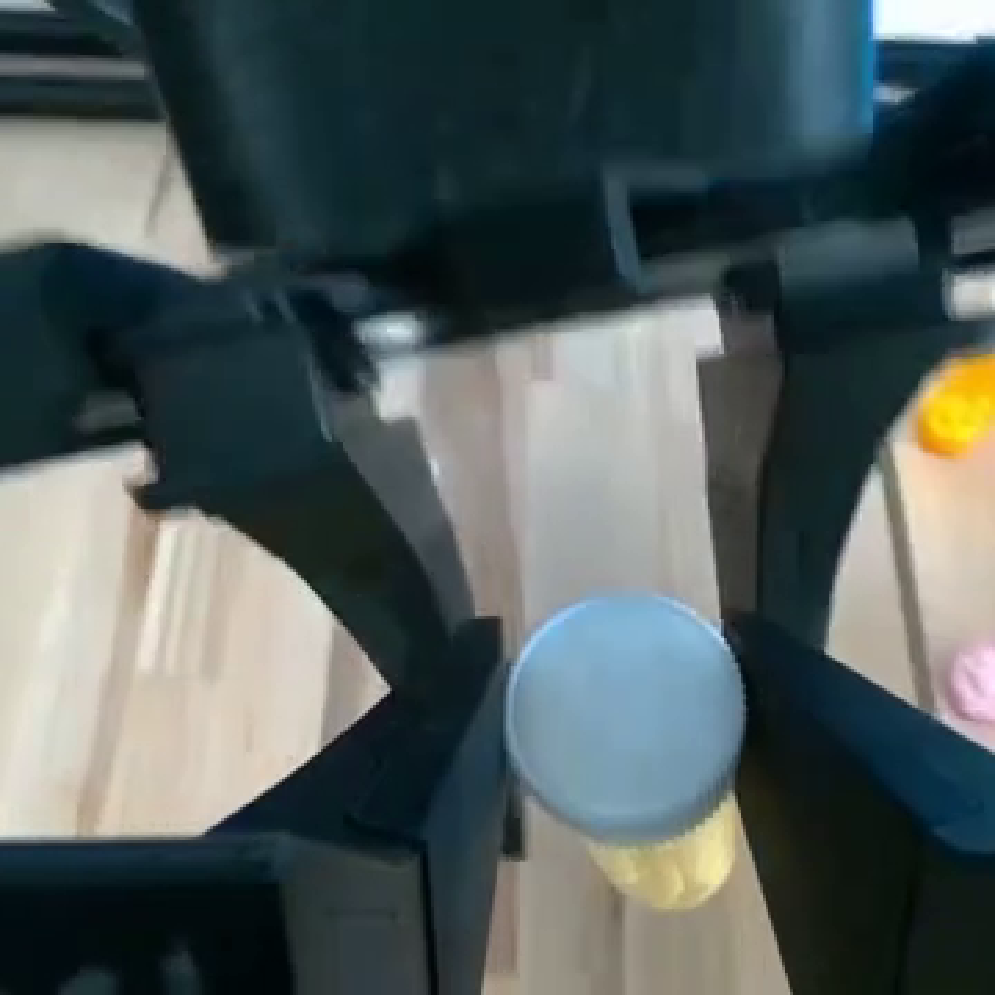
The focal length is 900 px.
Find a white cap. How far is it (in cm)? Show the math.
Location: (626, 703)
Edges: (626, 595), (626, 841)
Size in pixels = 841 - 595 = 246 px
Real size ≈ 2.5 cm
Depth = focal length × real size / size in pixels = 900 × 2.5 / 246 = 9.1 cm
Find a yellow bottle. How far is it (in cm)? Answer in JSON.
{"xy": [990, 382], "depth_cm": 25.9}
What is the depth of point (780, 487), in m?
0.146
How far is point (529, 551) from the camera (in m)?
0.432
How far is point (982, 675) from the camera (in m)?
0.254
